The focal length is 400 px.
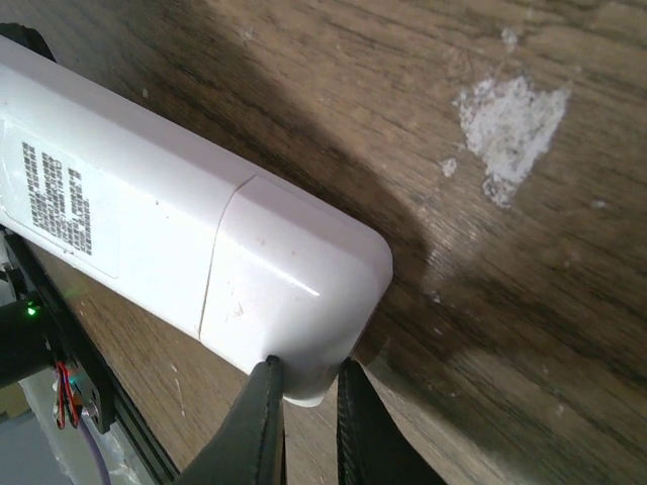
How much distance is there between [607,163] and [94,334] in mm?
319

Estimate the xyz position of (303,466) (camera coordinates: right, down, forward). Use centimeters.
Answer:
(-0.6, 8.0, 13.9)

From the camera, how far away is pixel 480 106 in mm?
65

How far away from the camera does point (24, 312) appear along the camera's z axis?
31.1cm

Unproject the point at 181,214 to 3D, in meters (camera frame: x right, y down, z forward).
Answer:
(-0.030, -0.006, 0.083)

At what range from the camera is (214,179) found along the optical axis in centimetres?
8.5

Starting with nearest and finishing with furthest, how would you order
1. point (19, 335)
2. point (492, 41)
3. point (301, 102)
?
point (492, 41) < point (301, 102) < point (19, 335)

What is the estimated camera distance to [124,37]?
13.5 cm

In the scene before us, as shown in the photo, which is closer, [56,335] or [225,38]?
[225,38]

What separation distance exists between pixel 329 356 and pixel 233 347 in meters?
0.026

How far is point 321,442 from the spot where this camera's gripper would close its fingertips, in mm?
43

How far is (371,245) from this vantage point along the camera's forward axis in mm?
81

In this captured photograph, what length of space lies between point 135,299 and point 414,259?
75 mm

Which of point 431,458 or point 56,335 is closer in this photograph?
point 431,458

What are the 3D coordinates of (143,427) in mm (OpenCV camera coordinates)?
(-121, 126, 264)

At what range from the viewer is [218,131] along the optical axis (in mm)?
115

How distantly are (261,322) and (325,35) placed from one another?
0.062m

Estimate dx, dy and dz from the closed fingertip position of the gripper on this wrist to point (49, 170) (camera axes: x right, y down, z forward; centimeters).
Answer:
(-6.8, -5.2, 0.0)

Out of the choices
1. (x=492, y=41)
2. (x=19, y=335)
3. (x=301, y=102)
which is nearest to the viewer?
(x=492, y=41)

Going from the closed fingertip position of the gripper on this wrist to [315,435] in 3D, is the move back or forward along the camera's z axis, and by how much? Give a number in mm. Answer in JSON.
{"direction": "forward", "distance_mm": 32}

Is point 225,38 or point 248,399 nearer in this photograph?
point 248,399

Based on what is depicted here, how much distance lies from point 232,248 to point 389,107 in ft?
0.137

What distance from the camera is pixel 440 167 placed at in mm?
73

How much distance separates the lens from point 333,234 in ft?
0.263

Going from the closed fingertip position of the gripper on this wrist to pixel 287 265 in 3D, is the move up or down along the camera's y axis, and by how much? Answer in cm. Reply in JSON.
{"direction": "up", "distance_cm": 3.0}

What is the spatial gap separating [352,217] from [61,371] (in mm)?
342

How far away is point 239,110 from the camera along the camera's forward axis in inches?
4.18
